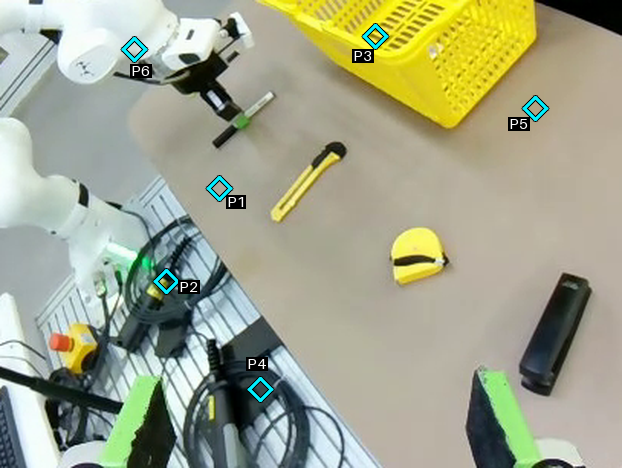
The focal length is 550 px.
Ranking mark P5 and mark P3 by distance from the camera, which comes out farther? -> Mark P3, it's more distant.
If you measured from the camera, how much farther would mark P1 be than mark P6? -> Mark P1 is farther by 16.1 cm.
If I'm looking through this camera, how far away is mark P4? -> I'd say 83.5 cm.
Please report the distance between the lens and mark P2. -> 103.6 cm, roughly.
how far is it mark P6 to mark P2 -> approx 46.8 cm
